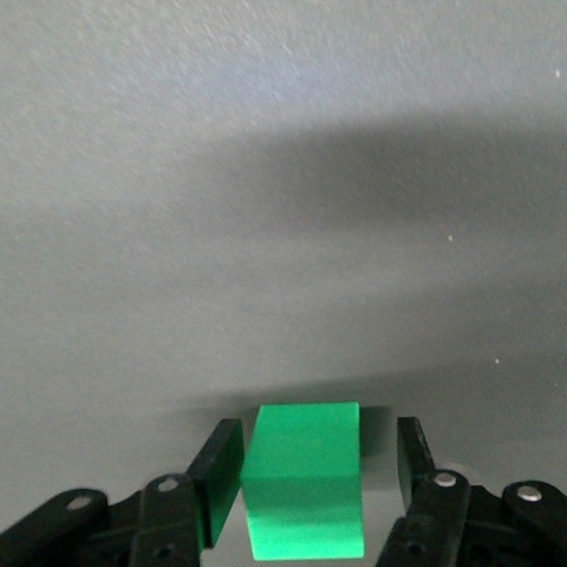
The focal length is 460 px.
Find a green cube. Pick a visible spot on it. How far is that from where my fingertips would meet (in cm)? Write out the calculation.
Where the fingertips would meet: pixel (321, 461), depth: about 16.4 cm
Green cube: pixel (305, 478), depth: about 12.7 cm
Forward = object depth - fingertip depth = 12.7 - 16.4 = -3.7 cm
Right of the fingertips: about -0.2 cm
Down from the fingertips: about -0.9 cm
Straight-line distance = sqrt(forward^2 + right^2 + down^2) = sqrt((-3.7)^2 + (-0.2)^2 + (-0.9)^2) = 3.8 cm
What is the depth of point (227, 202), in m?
0.14
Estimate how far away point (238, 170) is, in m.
0.13
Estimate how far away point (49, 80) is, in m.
0.12
